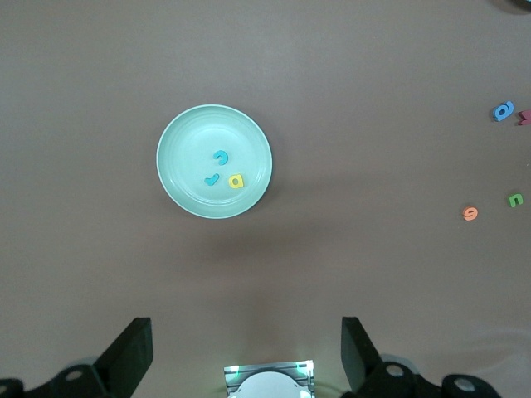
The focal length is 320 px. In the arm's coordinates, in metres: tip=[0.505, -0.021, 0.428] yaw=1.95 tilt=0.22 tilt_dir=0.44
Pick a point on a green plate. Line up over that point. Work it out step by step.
Green plate: at (214, 161)
Where the gripper would land: (258, 166)
Gap right in the image ≈ -0.078 m
Gap up in the image ≈ 0.010 m
Image right, in the arm's axes = (cos(yaw), sin(yaw)) = (cos(1.95), sin(1.95)) = (-0.370, 0.929)
Image up, in the arm's axes = (-sin(yaw), cos(yaw)) = (-0.929, -0.370)
Move = gap right × image right + gap up × image up = -0.078 × (-0.370, 0.929) + 0.010 × (-0.929, -0.370) = (0.020, -0.076) m
Target = tip + move = (0.505, -0.021) + (0.020, -0.076) = (0.525, -0.097) m
Length of the move = √(0.020² + (-0.076)²) = 0.079 m
Lined up before moving (within 0.02 m)? 0.079 ≥ 0.02, so no
